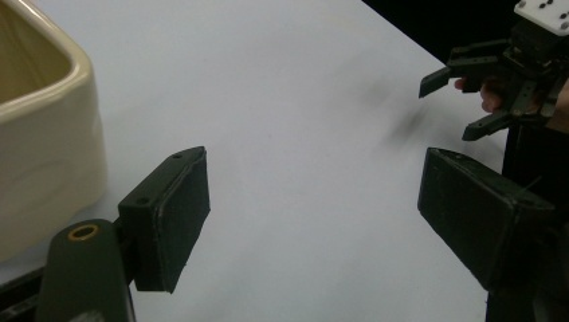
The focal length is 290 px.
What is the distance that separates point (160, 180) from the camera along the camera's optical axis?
8.0 centimetres

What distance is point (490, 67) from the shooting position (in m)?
0.32

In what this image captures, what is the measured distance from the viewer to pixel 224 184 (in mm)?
237

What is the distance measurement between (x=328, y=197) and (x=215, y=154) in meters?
0.11

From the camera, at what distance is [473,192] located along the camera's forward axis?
0.08 metres

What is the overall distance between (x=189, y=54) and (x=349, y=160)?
202 millimetres

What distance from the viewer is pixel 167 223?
0.07m

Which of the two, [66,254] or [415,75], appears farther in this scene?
[415,75]

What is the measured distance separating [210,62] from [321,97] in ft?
0.44

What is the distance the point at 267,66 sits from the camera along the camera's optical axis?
0.34 metres

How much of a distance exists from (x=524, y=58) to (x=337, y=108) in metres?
0.20

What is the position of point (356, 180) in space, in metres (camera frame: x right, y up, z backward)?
(0.073, -0.020, -0.298)

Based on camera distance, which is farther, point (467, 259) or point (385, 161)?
point (385, 161)

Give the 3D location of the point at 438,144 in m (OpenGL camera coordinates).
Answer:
(0.207, 0.023, -0.391)

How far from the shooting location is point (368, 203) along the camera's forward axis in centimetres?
28.6

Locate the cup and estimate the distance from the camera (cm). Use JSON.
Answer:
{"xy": [40, 134], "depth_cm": 10.9}

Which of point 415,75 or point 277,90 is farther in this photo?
point 415,75

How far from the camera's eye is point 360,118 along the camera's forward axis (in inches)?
14.10
